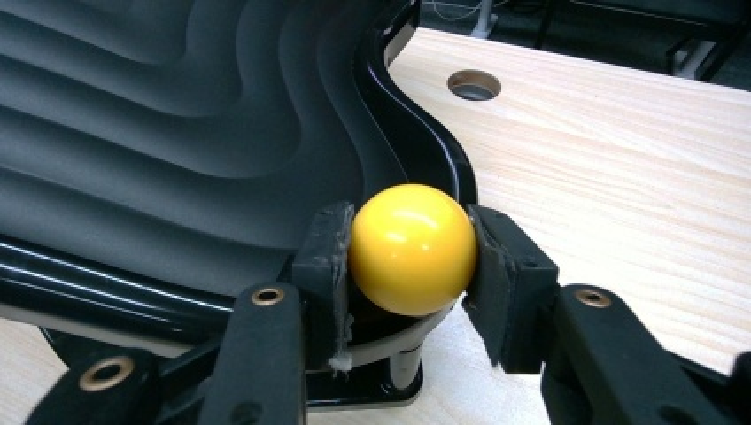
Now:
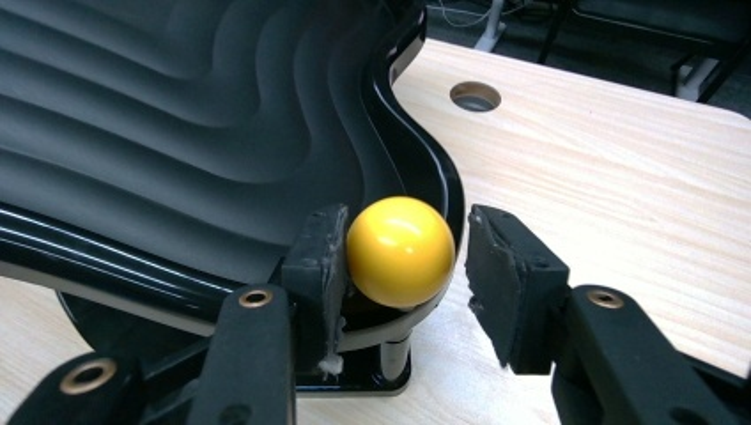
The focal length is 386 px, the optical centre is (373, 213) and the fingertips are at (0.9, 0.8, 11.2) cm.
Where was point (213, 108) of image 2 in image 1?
[188, 96]
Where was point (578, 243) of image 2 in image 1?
[592, 235]
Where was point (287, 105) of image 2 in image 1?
[272, 94]
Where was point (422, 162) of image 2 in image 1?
[427, 147]
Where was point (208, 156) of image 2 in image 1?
[181, 152]
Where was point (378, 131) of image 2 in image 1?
[374, 117]
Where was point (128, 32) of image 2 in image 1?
[85, 14]
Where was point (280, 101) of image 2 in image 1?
[265, 87]
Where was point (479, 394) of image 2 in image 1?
[495, 404]
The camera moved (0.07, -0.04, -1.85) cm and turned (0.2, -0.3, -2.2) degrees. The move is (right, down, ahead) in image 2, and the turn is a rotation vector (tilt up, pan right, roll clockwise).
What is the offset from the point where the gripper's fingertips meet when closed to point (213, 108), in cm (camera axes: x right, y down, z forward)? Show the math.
Match in image 1: (188, 96)
Lens distortion: small
With the camera's turn undone = (188, 96) rotated by (-0.2, 0.3, 2.2) degrees = (195, 91)
Shift in x = 195 - 213 = -18 px
Pixels from centre = 195 - 373 = -178 px
Depth = (focal length * move right - pixels from centre * move ahead) / shift = (386 * 0.07 - (-178) * (-1.85)) / (-18) = (27.02 - 329.3) / (-18) = -302.28 / (-18) = 16.8 cm
Right of the camera = (x - centre x) * depth / focal length = (213 - 373) * 16.8 / 386 = -7.0 cm
Down from the camera = (y - centre y) * depth / focal length = (108 - 213) * 16.8 / 386 = -4.6 cm
Offset = (right, down, depth) - fingertips = (-7.0, -4.6, 16.8) - (0.9, 0.8, 11.2) = (-7.9, -5.4, 5.6) cm
Between the fingers? no
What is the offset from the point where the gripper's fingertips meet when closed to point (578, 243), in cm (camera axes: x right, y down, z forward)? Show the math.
Match in image 1: (592, 235)
Lens distortion: small
With the camera's turn undone = (592, 235) rotated by (-0.2, 0.3, 2.2) degrees = (594, 245)
Shift in x = 594 - 578 = 16 px
Pixels from centre = 594 - 373 = 221 px
Depth = (focal length * move right - pixels from centre * move ahead) / shift = (386 * 0.07 - 221 * (-1.85)) / 16 = (27.02 - (-408.85)) / 16 = 435.87 / 16 = 27.2 cm
Right of the camera = (x - centre x) * depth / focal length = (578 - 373) * 27.2 / 386 = 14.4 cm
Down from the camera = (y - centre y) * depth / focal length = (243 - 213) * 27.2 / 386 = 2.1 cm
Offset = (right, down, depth) - fingertips = (14.4, 2.1, 27.2) - (0.9, 0.8, 11.2) = (13.5, 1.3, 16.0) cm
Between the fingers? no
